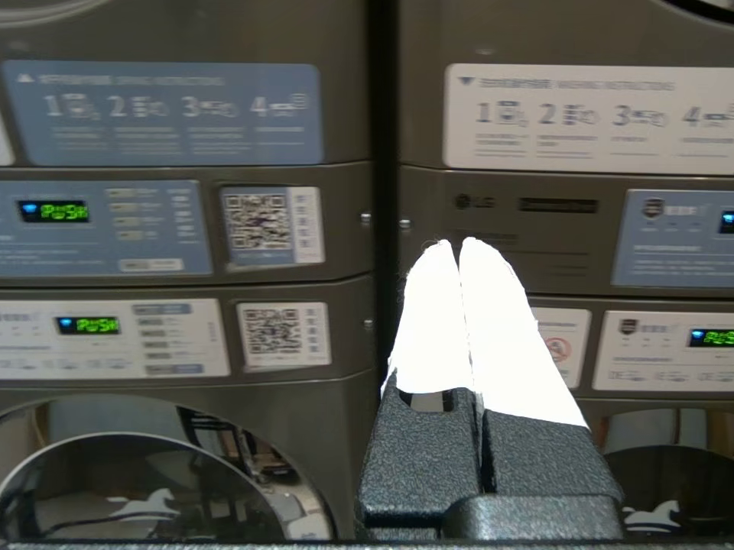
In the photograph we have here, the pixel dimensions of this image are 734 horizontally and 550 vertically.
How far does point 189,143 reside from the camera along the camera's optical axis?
1.669 feet

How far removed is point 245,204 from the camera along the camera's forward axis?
535 mm

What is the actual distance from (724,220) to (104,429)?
0.768 meters

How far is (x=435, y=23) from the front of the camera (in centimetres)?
44.2

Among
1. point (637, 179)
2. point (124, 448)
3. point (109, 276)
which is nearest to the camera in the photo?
point (637, 179)

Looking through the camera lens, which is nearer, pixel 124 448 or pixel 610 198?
pixel 610 198

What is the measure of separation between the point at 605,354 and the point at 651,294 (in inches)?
3.38

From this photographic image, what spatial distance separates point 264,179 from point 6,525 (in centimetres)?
64.9

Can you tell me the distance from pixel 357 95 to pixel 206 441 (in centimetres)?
47.8

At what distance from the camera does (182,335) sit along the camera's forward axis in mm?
597

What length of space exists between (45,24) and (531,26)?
0.434 meters

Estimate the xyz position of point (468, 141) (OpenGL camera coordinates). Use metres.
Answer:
(0.098, 0.129, -0.472)

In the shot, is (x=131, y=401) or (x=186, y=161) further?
(x=131, y=401)

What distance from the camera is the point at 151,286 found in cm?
57.3

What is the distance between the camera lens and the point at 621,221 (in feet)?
1.556

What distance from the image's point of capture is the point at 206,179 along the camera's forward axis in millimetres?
523

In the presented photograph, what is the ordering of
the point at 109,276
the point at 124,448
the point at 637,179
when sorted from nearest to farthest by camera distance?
the point at 637,179 < the point at 109,276 < the point at 124,448

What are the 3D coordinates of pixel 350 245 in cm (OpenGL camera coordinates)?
(-1.7, 3.3, -56.1)

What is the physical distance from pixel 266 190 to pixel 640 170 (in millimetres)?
373

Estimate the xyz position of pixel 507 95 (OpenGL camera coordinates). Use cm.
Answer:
(13.0, 16.6, -44.8)

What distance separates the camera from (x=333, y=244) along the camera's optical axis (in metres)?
0.554

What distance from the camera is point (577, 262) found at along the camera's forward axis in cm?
50.0

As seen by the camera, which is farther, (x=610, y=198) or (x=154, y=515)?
(x=154, y=515)
